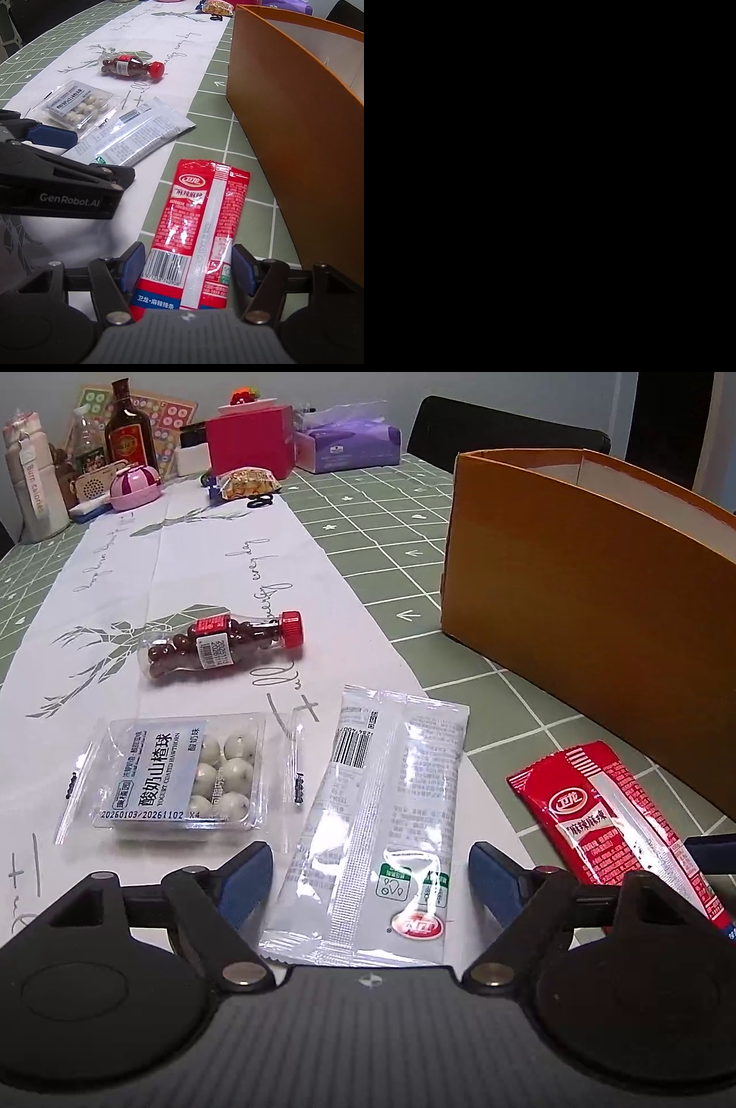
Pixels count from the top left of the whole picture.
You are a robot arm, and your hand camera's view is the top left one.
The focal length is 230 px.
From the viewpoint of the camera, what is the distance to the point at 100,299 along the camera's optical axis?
63 millimetres

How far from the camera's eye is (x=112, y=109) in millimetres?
249

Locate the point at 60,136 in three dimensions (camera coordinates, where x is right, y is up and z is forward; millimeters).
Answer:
(-109, 42, 192)

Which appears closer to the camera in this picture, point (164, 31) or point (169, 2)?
point (164, 31)

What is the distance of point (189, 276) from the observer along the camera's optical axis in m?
0.129

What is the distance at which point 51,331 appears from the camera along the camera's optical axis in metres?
0.045

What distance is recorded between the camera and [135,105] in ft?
0.863

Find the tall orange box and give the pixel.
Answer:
(319, 138)

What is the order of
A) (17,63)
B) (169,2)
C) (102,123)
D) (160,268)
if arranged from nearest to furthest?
(160,268)
(102,123)
(17,63)
(169,2)

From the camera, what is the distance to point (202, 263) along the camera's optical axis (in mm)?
134

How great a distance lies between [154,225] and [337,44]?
1.001 feet

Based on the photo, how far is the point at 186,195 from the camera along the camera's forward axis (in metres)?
0.175

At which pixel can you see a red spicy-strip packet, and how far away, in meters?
(202, 207), 0.161 meters

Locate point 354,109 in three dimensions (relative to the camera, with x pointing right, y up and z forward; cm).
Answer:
(8.2, 3.6, 8.8)

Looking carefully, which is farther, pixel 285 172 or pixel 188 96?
pixel 188 96

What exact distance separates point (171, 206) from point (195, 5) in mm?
680

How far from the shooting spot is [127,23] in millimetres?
468

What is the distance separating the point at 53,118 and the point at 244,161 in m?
0.221

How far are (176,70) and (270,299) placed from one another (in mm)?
316
